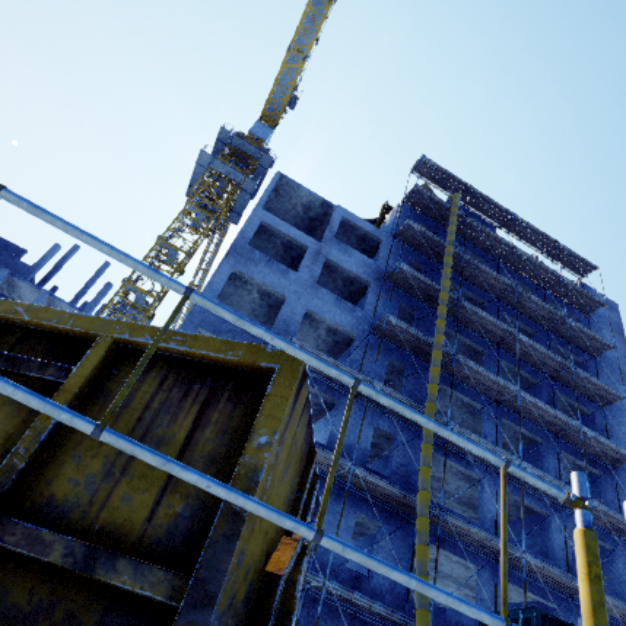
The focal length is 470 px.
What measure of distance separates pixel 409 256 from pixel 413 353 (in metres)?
7.44

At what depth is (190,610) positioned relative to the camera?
1468 mm

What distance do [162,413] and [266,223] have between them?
2365 cm

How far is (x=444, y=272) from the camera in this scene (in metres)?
25.7

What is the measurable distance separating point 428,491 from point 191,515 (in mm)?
16990

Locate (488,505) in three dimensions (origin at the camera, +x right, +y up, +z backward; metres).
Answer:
(7.94, -8.75, -21.38)

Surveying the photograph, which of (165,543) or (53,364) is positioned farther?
(53,364)

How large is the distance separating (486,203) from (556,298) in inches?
334

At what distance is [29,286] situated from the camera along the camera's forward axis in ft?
140

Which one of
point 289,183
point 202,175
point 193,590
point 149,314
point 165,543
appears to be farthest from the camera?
point 202,175

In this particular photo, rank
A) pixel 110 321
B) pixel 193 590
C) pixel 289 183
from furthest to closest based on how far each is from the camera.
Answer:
pixel 289 183, pixel 110 321, pixel 193 590

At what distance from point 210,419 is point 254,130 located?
50700 millimetres

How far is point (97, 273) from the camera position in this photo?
5486 centimetres

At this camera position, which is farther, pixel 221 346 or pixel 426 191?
pixel 426 191

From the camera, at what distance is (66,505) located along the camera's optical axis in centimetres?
180

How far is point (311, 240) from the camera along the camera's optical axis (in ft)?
84.7

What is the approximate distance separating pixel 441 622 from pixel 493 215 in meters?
27.2

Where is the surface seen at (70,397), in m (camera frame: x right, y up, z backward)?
(-1.10, -0.39, -2.09)

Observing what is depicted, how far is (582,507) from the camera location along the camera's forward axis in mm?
1692

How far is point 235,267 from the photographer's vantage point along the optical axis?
22.3 meters

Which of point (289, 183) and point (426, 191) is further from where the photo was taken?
point (426, 191)

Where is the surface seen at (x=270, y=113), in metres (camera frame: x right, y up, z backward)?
(-4.53, 21.30, -49.90)

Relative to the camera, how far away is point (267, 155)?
1747 inches
